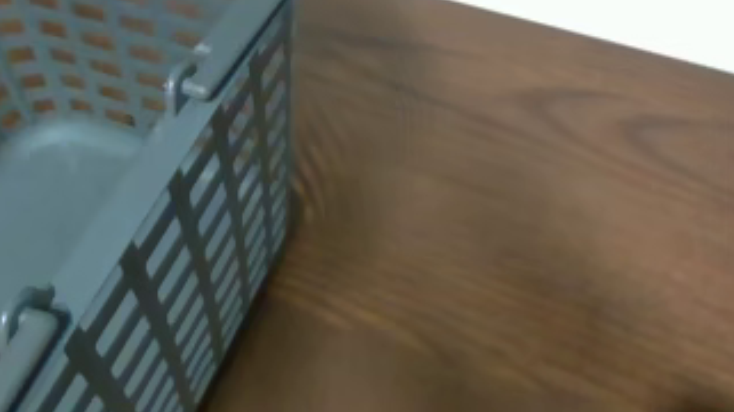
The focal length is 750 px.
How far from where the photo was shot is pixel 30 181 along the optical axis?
548 mm

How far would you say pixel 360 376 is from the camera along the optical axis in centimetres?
48.9

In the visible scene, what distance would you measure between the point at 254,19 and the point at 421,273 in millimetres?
294

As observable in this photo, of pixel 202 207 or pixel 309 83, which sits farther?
pixel 309 83

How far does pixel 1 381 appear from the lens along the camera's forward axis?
0.194 meters

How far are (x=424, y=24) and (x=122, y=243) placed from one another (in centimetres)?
50.1

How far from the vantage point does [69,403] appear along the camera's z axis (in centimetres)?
26.2

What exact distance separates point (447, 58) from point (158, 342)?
41.3cm

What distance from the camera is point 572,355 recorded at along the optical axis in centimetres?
49.6

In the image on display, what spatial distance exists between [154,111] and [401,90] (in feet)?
0.690

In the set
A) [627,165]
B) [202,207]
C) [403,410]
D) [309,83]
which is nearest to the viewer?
[202,207]

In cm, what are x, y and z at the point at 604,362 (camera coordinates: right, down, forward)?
(16.1, 10.6, 49.3)

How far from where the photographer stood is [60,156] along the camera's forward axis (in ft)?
1.836

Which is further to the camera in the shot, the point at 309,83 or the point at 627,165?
the point at 309,83

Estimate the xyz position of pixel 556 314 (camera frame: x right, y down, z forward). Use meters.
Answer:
(0.134, 0.076, 0.514)

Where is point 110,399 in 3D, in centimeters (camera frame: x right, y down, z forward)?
(-10.1, 7.7, 29.7)

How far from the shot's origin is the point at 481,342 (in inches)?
19.77

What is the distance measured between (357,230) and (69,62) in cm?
23.0

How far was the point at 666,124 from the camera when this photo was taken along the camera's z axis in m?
0.613

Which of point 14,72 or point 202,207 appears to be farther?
point 14,72

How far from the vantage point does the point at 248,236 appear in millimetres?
409

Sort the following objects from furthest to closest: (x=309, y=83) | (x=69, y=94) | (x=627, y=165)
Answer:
1. (x=309, y=83)
2. (x=627, y=165)
3. (x=69, y=94)

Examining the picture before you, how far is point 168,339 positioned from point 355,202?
0.254 metres
